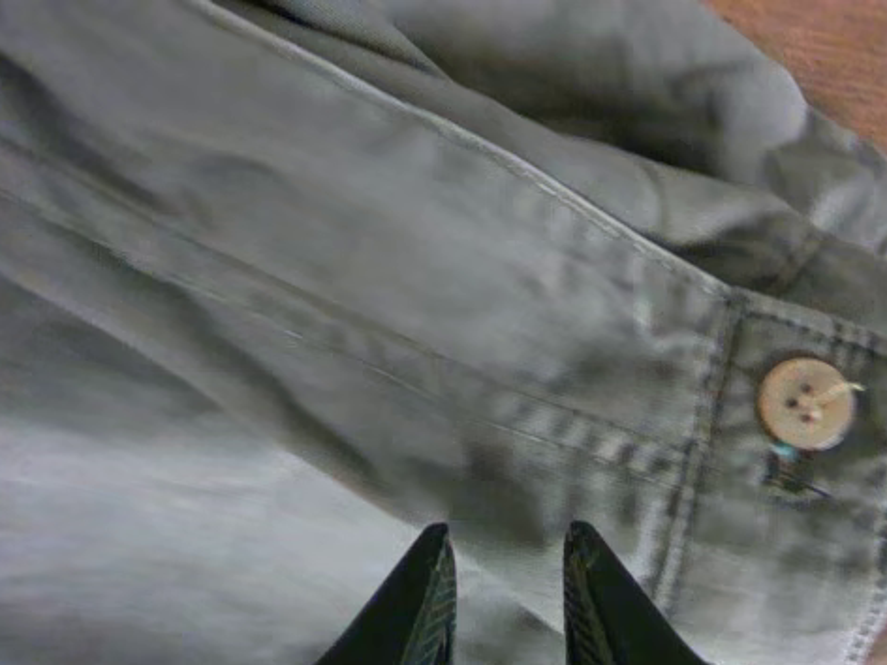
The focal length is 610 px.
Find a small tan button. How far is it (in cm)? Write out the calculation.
Pixel: (807, 393)
Edges: (762, 382), (848, 425)
Span in the image = √((848 - 762)² + (425 - 382)²) = 96 px
Real span ≈ 1.6 cm
Depth = focal length × real span / span in the image = 610 × 1.6 / 96 = 10.2 cm
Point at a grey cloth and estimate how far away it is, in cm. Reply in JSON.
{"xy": [205, 310], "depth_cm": 10.2}
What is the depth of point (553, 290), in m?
0.109
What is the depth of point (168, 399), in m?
0.112
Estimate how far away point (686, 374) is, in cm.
11.0
